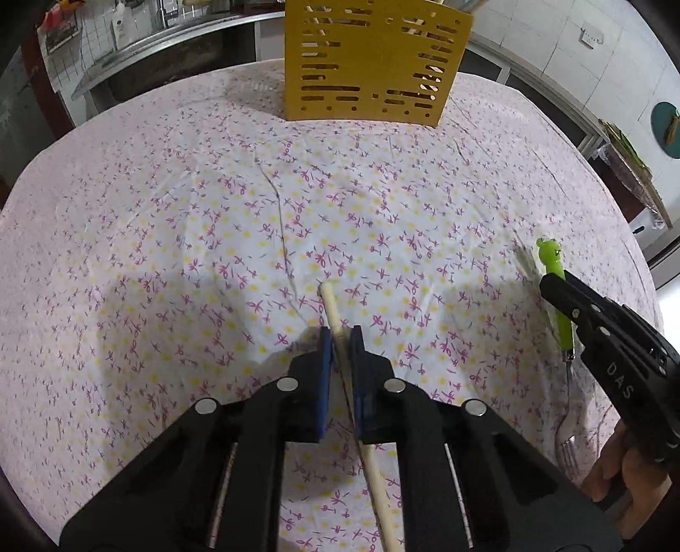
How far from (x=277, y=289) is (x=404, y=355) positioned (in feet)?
0.239

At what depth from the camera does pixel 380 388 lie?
73mm

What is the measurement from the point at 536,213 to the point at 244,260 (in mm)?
241

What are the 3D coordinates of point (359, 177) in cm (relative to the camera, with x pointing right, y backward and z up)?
(1.4, -17.4, 6.5)

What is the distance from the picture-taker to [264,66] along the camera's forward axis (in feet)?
0.849

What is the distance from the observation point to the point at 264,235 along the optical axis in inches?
5.76

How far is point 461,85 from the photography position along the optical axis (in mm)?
298

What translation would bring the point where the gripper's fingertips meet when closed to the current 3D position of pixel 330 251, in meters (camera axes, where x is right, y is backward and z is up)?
(-0.005, -0.016, 0.045)

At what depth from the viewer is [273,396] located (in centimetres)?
6.7

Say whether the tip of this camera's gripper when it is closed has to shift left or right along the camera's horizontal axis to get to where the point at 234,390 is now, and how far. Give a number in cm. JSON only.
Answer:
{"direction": "left", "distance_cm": 5.0}

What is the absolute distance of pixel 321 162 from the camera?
0.583ft

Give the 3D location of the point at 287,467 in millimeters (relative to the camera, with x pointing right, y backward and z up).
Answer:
(-24, -95, -91)

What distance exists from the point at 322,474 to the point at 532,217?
0.803 feet

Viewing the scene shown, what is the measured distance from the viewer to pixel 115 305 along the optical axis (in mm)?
115

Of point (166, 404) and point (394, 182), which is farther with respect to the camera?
point (394, 182)

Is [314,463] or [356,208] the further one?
[356,208]

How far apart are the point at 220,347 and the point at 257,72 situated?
0.319 metres

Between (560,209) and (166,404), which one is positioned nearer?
(166,404)

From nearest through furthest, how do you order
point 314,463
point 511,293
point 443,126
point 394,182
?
point 314,463
point 511,293
point 394,182
point 443,126

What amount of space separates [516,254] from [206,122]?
0.945 ft

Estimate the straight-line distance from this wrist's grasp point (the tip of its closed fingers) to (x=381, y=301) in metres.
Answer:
0.030

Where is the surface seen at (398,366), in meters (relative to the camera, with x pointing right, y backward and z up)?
(0.029, -0.122, -0.048)

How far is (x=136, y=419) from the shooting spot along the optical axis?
0.091 m

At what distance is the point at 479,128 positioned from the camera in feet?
0.786

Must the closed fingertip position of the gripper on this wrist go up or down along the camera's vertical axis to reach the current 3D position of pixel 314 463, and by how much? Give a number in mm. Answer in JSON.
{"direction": "down", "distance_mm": 55}

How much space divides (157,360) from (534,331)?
0.228 m

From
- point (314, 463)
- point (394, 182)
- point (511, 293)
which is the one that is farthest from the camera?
point (394, 182)
